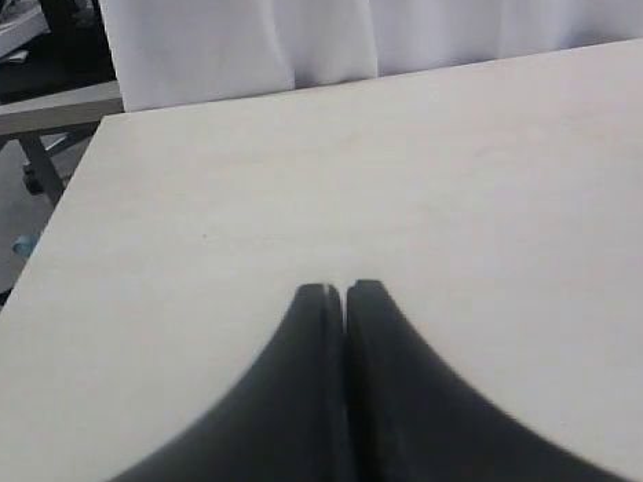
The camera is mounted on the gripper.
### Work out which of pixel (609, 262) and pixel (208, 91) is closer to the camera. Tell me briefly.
Pixel (609, 262), it seems.

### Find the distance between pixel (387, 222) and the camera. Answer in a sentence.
Its depth is about 0.475 m.

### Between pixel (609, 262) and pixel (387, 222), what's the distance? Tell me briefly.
Best guess: 0.145 m.

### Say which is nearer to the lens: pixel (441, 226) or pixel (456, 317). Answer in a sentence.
I'd say pixel (456, 317).

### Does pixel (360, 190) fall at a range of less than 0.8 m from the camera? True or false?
True.

